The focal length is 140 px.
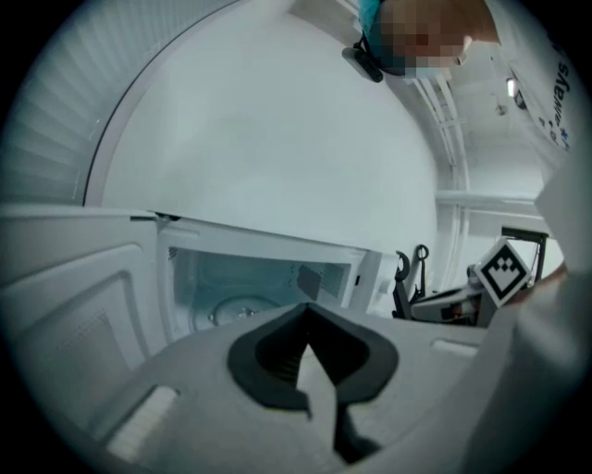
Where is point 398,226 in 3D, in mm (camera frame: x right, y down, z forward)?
(910, -88, 1120)

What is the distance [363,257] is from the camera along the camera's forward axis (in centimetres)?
27.8

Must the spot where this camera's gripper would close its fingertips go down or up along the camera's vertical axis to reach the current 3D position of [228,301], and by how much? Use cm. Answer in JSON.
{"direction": "down", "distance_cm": 11.6}

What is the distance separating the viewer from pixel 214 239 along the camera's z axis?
0.470ft

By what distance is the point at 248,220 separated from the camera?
1.641 ft

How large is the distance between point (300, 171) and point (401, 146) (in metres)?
1.33

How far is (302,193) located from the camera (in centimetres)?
60.3

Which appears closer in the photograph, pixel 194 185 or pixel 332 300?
pixel 332 300

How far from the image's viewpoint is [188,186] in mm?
377

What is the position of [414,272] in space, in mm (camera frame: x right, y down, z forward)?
(1607, 509, 1574)

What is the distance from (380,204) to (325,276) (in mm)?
885

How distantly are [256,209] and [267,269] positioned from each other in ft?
0.75

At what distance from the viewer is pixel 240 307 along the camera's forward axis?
31.1cm

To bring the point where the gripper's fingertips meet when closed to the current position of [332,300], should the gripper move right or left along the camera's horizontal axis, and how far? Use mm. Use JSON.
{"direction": "right", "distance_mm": 67}

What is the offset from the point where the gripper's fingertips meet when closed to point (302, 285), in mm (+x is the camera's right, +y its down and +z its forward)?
(2, 93, 287)

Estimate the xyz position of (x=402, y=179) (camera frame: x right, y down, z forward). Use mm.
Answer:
(1008, -551, 1114)

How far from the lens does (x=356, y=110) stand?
0.74 m

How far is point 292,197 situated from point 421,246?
77.71 inches

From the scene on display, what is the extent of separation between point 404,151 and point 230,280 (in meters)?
1.83

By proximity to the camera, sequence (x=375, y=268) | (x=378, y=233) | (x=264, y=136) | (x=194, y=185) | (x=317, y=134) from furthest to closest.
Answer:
1. (x=378, y=233)
2. (x=317, y=134)
3. (x=264, y=136)
4. (x=194, y=185)
5. (x=375, y=268)

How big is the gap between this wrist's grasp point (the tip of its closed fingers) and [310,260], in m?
0.11

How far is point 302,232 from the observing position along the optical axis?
0.62 meters

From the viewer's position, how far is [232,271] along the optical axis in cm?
39.9

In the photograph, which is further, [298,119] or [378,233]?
[378,233]

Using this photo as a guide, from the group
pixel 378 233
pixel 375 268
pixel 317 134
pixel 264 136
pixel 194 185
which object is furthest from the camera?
pixel 378 233

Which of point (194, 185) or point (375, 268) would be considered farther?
point (194, 185)

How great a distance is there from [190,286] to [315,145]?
29.40 inches
